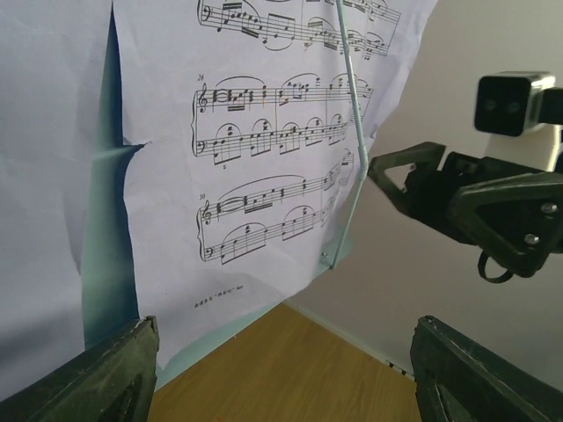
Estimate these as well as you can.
Find the distance between the spot at pixel (138, 387) and the camera. I need it in cm. -> 8.3 cm
Looking at this photo, what's the depth of the spot at pixel (67, 315)? I need it in cm. -> 11.2 cm
Estimate the distance from the camera to the spot at pixel (59, 25). I need it in cm. -> 8.3 cm
